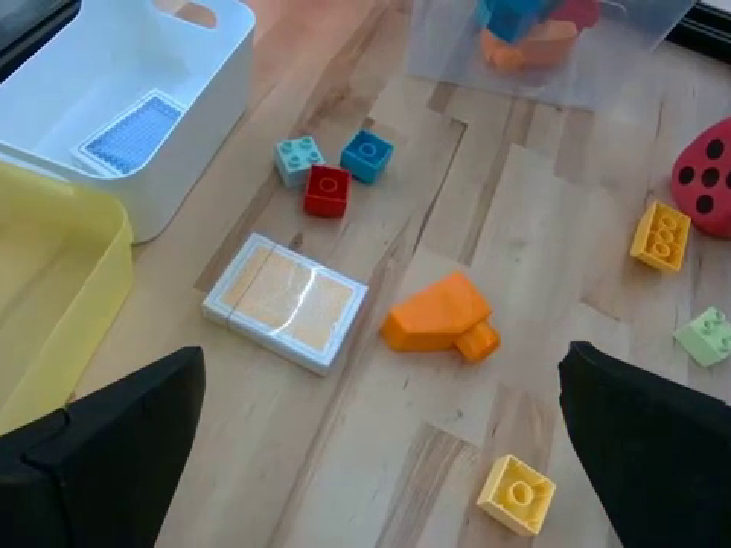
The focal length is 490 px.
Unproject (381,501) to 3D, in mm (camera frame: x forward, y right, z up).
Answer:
(290, 9, -134)

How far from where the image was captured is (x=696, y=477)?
0.07 metres

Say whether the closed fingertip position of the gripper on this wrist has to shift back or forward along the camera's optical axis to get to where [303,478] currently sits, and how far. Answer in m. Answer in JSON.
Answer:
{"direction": "forward", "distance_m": 0.178}

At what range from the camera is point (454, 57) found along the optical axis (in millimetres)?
477

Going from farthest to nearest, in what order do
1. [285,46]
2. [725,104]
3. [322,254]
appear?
1. [725,104]
2. [285,46]
3. [322,254]

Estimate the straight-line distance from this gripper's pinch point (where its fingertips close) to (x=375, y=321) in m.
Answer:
0.24

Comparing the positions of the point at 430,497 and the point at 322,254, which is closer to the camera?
the point at 430,497

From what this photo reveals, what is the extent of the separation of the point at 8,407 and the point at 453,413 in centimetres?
25.2

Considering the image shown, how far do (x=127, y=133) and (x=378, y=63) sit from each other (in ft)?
0.84

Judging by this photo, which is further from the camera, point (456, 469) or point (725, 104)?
point (725, 104)

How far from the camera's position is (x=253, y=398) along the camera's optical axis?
11.99 inches

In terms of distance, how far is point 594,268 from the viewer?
0.41 meters

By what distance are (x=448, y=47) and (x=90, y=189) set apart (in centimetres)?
34.9

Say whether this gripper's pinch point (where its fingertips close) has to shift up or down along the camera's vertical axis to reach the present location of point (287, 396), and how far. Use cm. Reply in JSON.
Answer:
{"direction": "down", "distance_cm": 5.7}

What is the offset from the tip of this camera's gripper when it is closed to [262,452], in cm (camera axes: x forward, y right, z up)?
(18.0, -6.5, -8.7)

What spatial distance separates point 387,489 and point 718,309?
316mm

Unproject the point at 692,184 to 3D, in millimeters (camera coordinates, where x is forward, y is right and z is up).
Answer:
(454, 289, 79)

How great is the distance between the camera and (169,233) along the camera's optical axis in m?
0.35

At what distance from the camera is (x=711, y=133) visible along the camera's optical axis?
43.8cm

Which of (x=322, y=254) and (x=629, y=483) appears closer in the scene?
(x=629, y=483)

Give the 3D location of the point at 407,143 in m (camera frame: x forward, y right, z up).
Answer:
(0.444, 0.037, 0.116)

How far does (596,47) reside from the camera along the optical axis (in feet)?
1.51

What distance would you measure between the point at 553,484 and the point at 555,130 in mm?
339

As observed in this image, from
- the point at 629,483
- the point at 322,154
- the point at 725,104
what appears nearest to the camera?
the point at 629,483

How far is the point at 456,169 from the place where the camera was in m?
0.44

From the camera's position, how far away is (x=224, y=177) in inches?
15.18
